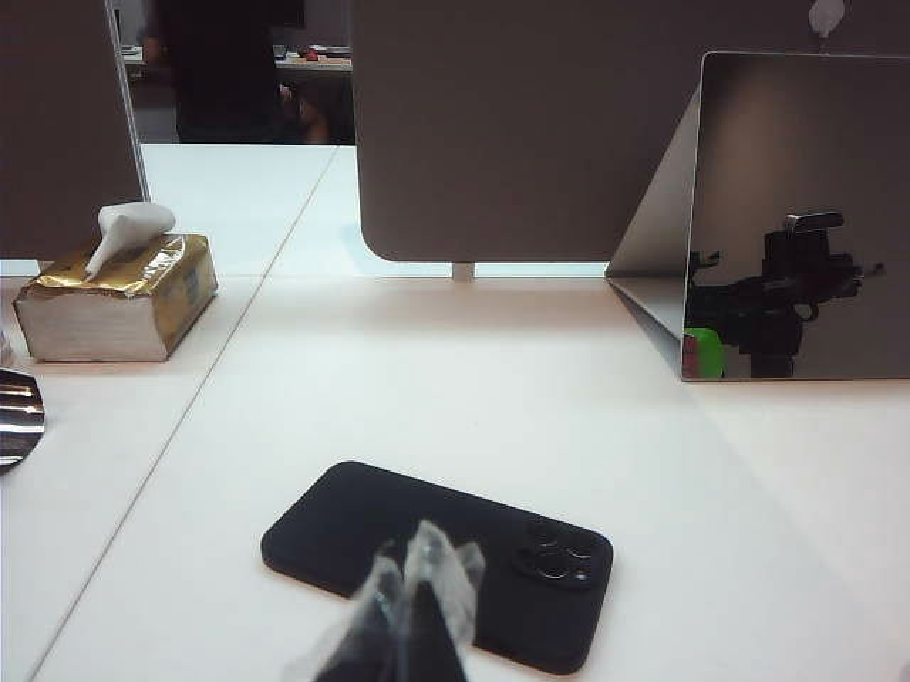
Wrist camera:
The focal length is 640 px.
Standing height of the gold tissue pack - 6.5 centimetres
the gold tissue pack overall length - 15.5 centimetres
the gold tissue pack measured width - 7.5 centimetres
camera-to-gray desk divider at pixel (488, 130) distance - 58.3 centimetres
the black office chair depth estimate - 228.0 centimetres
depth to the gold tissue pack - 46.6 centimetres
